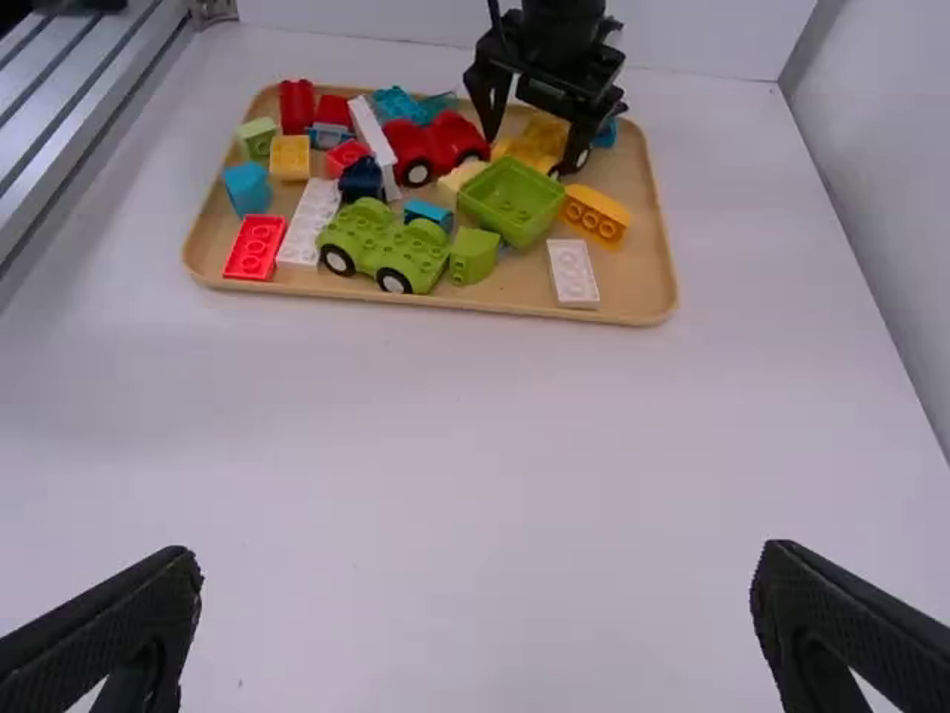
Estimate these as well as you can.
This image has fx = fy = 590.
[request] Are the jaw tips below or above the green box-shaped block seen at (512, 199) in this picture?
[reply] Below.
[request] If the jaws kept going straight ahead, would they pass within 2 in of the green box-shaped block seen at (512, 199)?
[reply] Yes.
